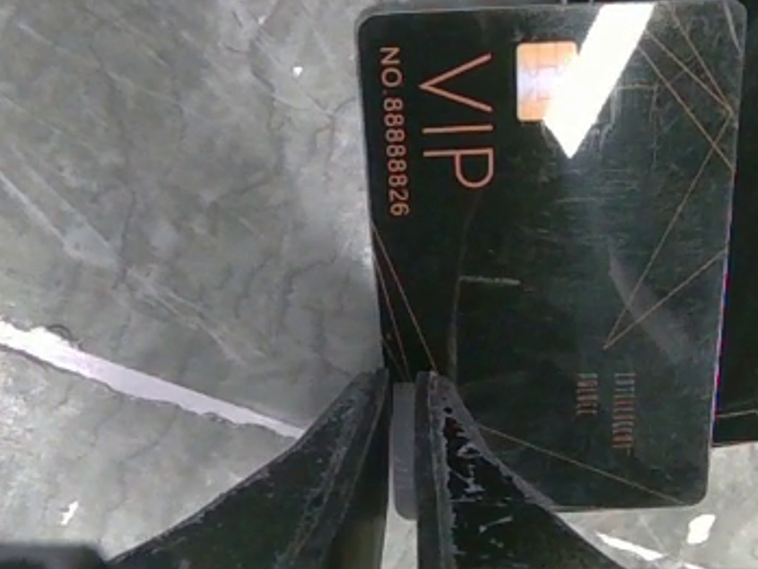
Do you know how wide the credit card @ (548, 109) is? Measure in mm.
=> 55
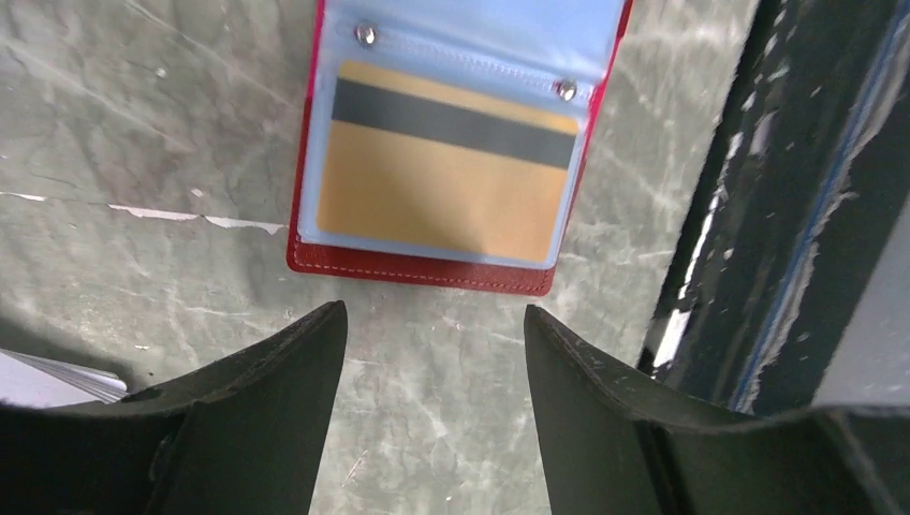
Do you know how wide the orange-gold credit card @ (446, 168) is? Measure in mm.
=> 54
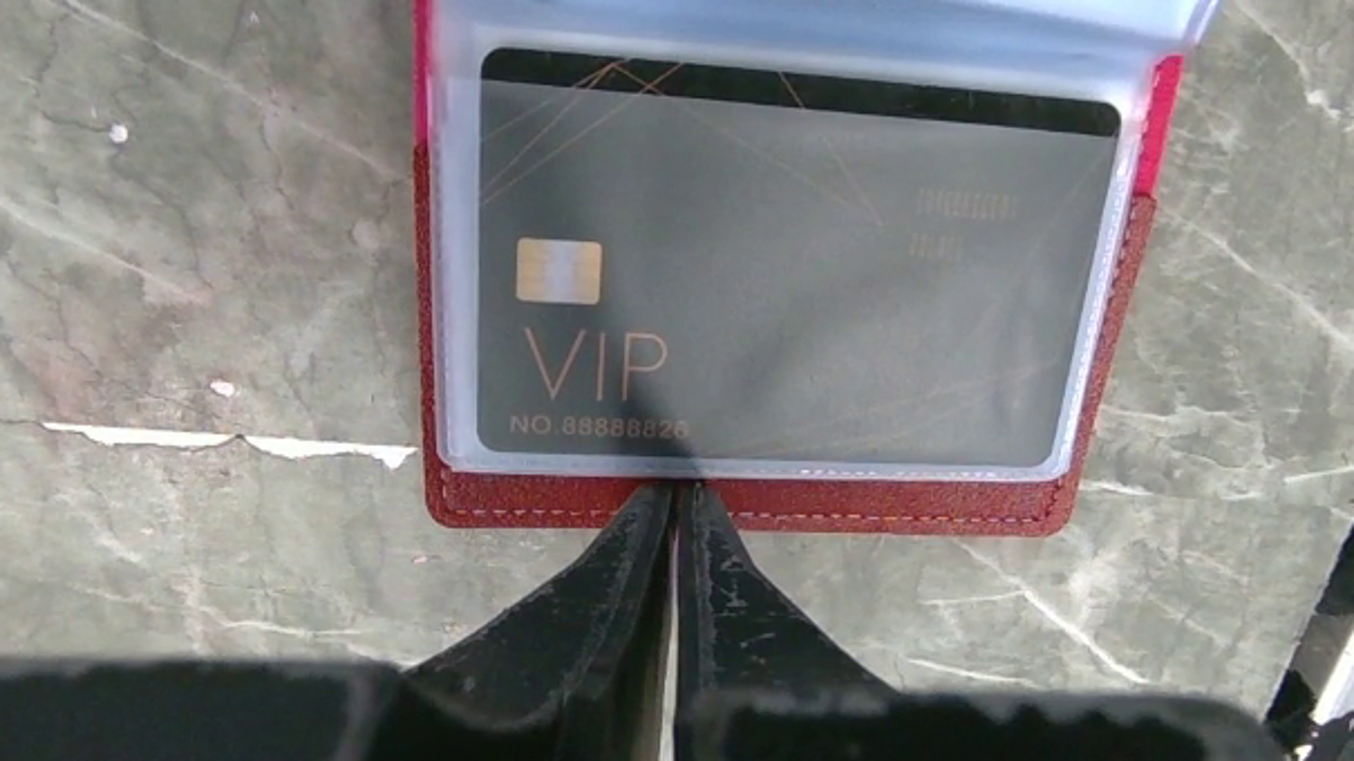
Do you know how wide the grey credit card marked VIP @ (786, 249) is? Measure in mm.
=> 53
